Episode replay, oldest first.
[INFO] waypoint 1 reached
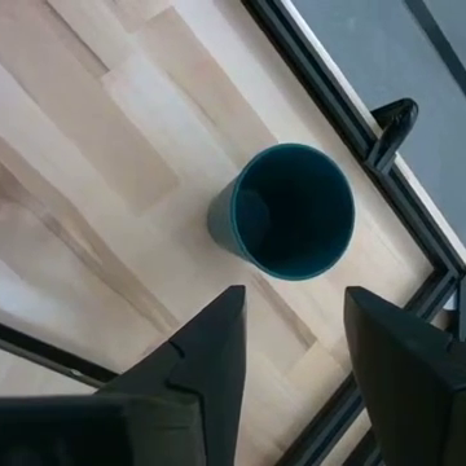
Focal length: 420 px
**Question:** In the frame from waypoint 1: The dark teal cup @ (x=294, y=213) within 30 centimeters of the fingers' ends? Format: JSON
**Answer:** {"result": true}

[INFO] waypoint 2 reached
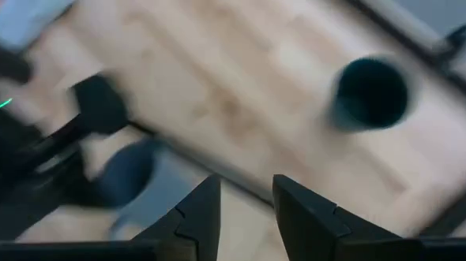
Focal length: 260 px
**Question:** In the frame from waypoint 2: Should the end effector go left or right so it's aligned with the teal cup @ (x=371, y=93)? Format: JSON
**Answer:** {"result": "right"}

